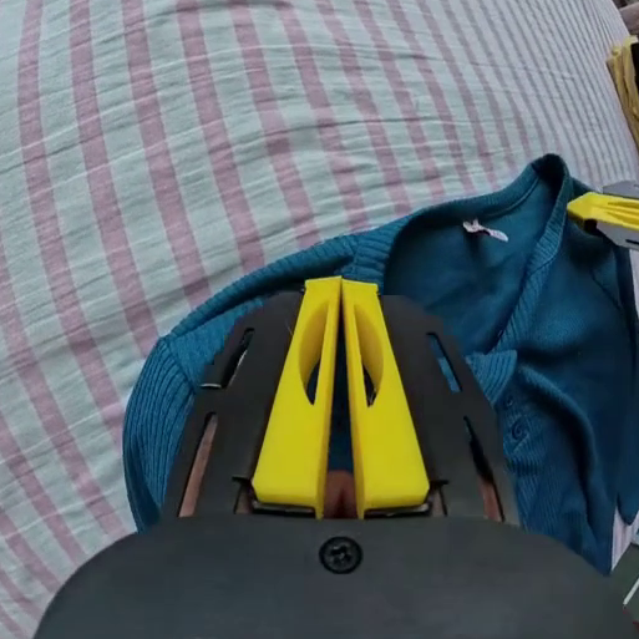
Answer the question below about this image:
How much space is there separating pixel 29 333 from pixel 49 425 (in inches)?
2.64

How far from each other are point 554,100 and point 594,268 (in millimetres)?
269

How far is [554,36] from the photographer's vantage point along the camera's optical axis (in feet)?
1.374

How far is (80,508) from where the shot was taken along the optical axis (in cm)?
21.3

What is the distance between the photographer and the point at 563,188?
0.348 meters

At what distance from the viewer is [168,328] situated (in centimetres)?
23.6

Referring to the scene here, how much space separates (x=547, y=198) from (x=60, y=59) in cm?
52.4

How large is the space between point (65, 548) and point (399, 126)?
18.47 inches

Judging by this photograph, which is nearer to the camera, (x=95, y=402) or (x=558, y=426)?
(x=95, y=402)

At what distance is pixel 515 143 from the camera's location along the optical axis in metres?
0.356

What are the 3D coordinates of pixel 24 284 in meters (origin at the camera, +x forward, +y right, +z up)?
(0.191, -0.204, 0.019)

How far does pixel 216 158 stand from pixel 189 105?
49 millimetres

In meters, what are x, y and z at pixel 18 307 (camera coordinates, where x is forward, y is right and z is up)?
(0.190, -0.208, 0.003)

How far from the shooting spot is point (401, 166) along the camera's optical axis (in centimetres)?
29.3

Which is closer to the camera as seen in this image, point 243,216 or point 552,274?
point 243,216

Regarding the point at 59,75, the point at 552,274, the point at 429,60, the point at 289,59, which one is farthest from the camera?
the point at 552,274

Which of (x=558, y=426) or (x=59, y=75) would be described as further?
(x=558, y=426)

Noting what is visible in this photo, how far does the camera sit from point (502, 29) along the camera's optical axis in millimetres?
355

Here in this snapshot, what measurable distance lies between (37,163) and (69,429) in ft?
0.623

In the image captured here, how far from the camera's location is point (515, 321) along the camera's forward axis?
331 mm

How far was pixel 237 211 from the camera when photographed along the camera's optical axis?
0.808 feet

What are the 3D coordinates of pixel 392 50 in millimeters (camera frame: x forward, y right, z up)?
(284, 74, 270)

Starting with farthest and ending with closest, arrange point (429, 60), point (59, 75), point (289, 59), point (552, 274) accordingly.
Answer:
point (552, 274) → point (429, 60) → point (289, 59) → point (59, 75)
